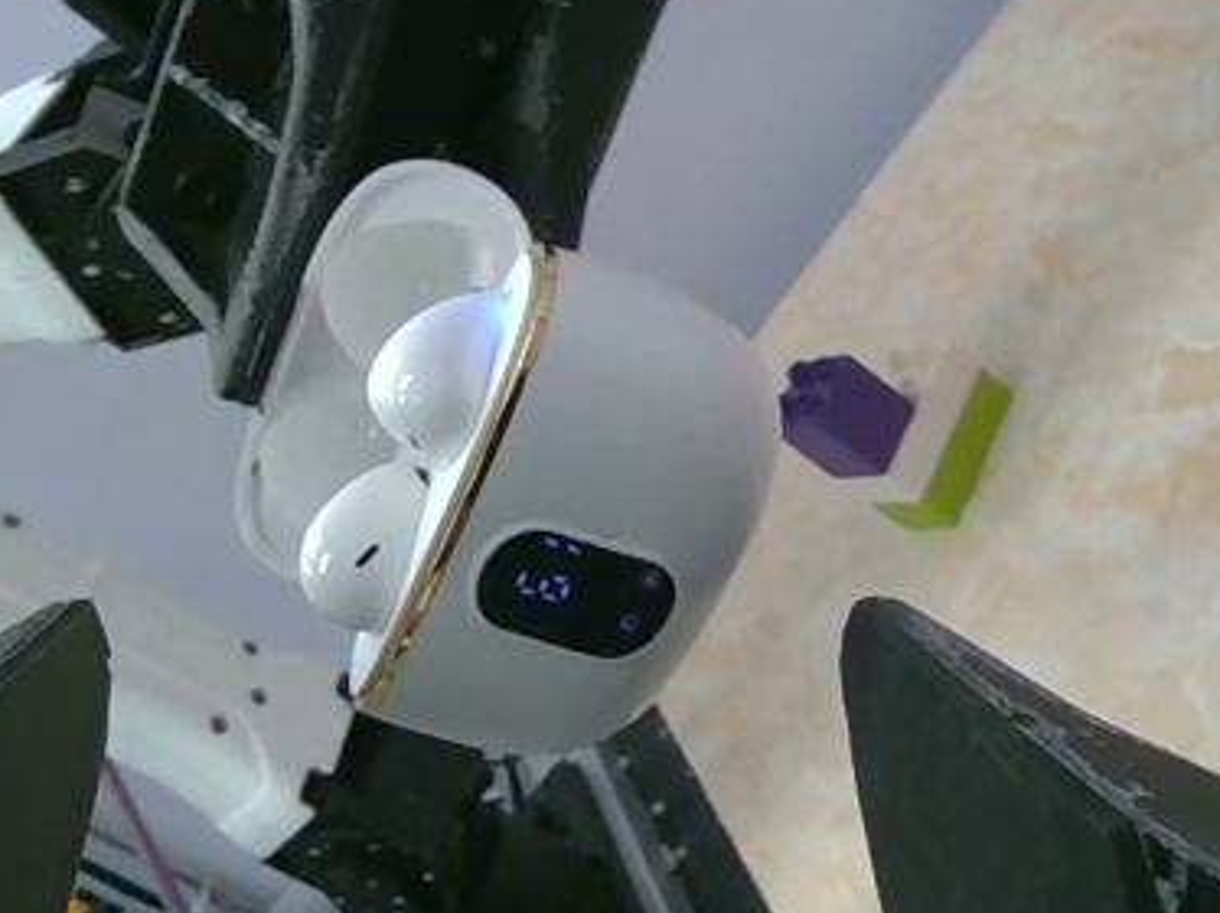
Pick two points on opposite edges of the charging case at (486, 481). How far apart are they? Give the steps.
True span ≈ 5.1 cm
Opposite edges: (278, 358), (710, 614)
Span in the image = √((710 − 278)² + (614 − 358)²) = 502 px
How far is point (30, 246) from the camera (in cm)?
34.8
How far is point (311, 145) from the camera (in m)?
0.157
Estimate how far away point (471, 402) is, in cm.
12.9
